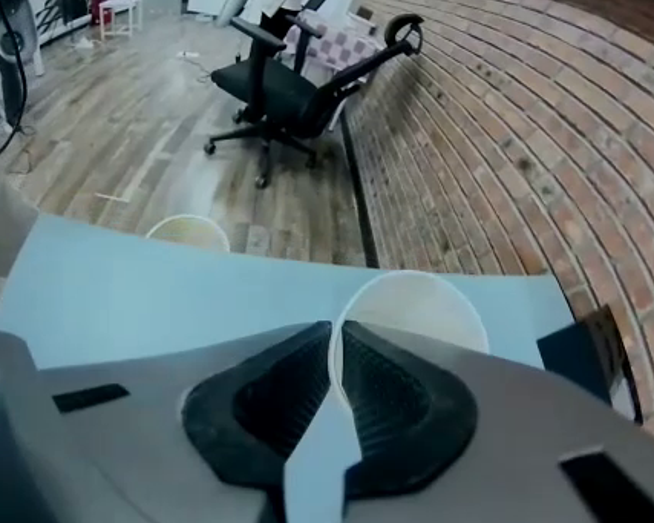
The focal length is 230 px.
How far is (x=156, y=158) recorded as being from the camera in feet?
3.36

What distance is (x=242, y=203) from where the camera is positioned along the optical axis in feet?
3.66

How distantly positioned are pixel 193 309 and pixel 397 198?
0.98 m

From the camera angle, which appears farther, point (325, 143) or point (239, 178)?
point (325, 143)

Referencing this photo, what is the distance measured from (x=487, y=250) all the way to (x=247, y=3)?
80.79 inches

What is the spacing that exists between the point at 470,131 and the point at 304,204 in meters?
0.90

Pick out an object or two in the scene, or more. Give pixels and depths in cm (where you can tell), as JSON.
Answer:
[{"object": "trash bin", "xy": [189, 229], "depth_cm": 75.0}, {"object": "thin cup wall", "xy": [411, 307]}]

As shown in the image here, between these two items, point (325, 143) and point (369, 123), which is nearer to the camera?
point (369, 123)

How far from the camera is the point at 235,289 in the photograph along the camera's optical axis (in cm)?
19.5

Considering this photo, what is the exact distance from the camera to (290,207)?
1.21 metres

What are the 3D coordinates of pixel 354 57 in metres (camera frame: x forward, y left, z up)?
(1.131, -0.175, 1.323)

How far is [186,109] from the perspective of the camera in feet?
4.07

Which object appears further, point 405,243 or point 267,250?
point 267,250

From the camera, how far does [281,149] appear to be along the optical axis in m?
1.38

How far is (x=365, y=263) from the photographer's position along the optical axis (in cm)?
121.7

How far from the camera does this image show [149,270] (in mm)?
175

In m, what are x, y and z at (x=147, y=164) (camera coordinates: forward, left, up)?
(0.991, 0.978, 0.471)

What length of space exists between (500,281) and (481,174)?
44.4 centimetres
